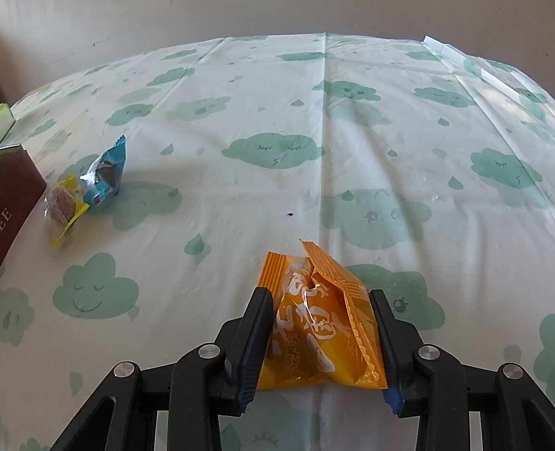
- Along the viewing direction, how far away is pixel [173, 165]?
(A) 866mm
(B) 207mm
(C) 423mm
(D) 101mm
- B
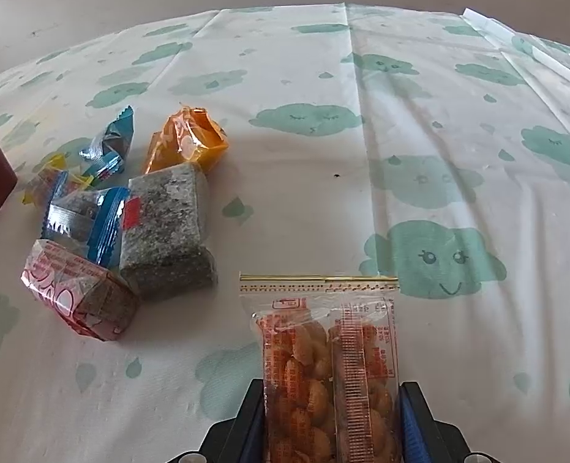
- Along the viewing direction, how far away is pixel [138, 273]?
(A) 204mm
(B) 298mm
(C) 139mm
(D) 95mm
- C
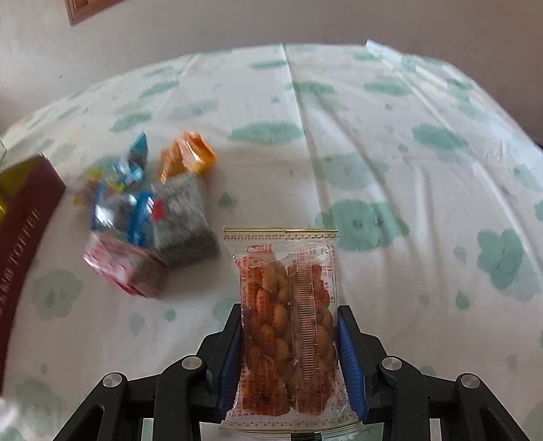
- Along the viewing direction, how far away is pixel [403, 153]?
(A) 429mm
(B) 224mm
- B
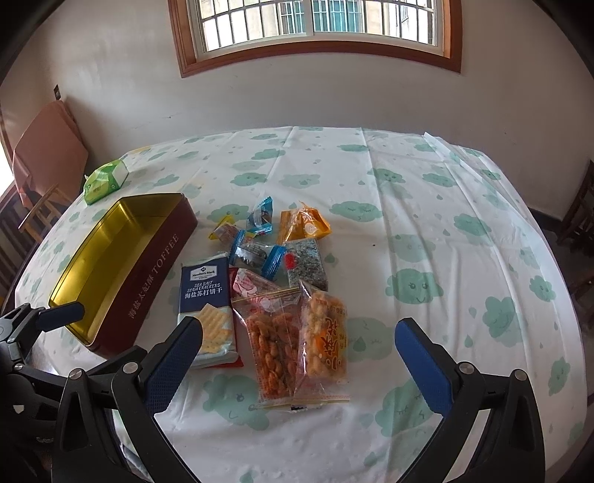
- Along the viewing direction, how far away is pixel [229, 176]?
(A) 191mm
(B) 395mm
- B
